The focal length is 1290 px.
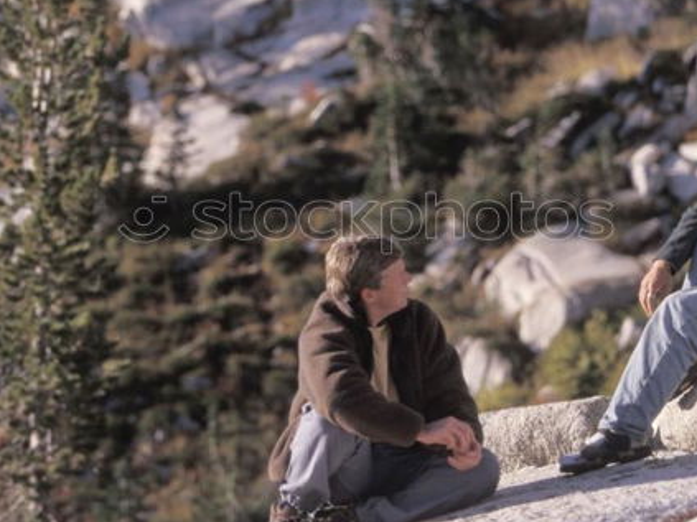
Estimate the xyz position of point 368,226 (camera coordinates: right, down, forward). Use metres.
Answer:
(0.50, -0.88, 32.67)

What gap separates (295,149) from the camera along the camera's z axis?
36.3 meters

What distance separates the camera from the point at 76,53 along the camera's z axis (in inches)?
884

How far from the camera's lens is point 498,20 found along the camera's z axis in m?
39.1

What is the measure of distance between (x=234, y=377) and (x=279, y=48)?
576 inches

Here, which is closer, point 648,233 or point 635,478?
point 635,478

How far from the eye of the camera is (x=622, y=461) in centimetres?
782

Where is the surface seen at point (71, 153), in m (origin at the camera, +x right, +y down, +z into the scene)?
(-4.77, -1.85, 22.27)

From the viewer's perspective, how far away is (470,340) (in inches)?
1062

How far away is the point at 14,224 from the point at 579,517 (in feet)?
56.7

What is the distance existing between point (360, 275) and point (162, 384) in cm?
2436

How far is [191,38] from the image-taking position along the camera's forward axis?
42.1 metres

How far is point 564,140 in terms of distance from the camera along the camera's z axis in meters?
32.3

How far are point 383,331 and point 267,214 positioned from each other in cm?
2866

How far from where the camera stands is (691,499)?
681 cm

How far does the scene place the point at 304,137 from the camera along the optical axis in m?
36.9

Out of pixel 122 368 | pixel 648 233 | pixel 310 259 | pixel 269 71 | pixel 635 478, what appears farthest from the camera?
pixel 269 71

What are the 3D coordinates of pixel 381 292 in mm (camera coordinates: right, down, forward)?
(176, 166, 6889)

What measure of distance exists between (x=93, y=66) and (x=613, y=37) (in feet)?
61.0

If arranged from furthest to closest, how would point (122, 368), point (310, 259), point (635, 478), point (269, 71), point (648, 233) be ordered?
point (269, 71), point (310, 259), point (648, 233), point (122, 368), point (635, 478)

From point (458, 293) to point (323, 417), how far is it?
73.8 ft

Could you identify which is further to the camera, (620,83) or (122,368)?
(620,83)

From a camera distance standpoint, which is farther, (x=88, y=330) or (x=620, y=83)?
(x=620, y=83)
